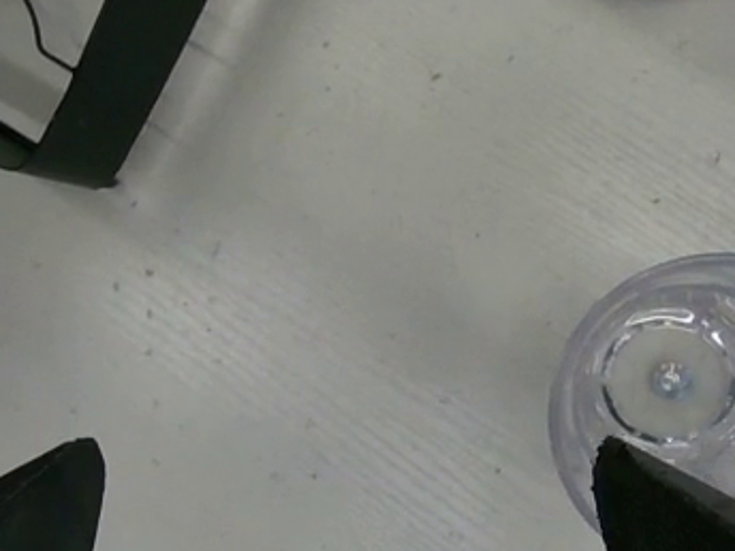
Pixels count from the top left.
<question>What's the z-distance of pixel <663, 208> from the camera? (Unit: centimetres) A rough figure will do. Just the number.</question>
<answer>30</answer>
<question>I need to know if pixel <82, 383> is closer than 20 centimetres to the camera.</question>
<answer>No.</answer>
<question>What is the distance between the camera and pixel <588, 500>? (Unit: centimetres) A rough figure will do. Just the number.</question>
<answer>30</answer>
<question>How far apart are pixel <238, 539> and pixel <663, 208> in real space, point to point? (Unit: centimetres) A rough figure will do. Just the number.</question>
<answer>20</answer>
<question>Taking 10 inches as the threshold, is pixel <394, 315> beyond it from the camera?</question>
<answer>Yes.</answer>
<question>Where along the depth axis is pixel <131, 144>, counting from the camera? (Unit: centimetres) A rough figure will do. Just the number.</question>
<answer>31</answer>
